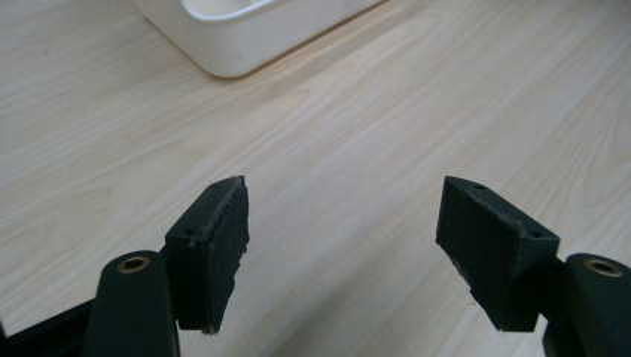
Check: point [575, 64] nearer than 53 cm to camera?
Yes.
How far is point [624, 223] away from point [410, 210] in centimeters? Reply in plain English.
Estimated: 11.2 cm.
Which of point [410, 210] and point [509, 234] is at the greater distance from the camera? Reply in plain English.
Probably point [410, 210].
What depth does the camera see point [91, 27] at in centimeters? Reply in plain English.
Close to 25.3 cm.
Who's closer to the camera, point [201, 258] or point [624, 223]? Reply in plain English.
I'd say point [201, 258].
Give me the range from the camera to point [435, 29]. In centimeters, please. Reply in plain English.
Around 26.0 cm.
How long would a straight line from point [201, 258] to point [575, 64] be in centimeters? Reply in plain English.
The distance is about 29.6 cm.
